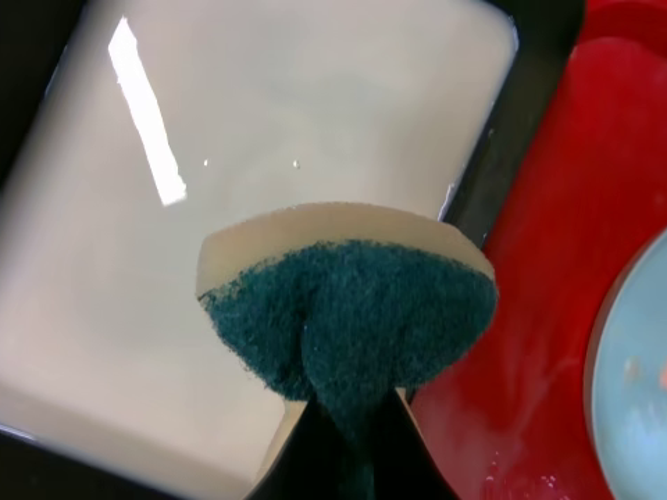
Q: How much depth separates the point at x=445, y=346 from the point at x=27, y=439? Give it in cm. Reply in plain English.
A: Relative to the point at x=445, y=346, the point at x=27, y=439 is further back by 10.8 centimeters.
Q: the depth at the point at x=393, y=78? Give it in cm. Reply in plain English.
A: The z-distance from the camera to the point at x=393, y=78 is 19.5 centimeters.
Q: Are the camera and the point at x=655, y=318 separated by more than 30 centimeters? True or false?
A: False.
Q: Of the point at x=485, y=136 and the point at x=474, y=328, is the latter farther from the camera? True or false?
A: False.
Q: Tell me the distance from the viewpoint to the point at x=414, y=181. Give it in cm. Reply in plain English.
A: The estimated depth of the point at x=414, y=181 from the camera is 19.7 centimeters.
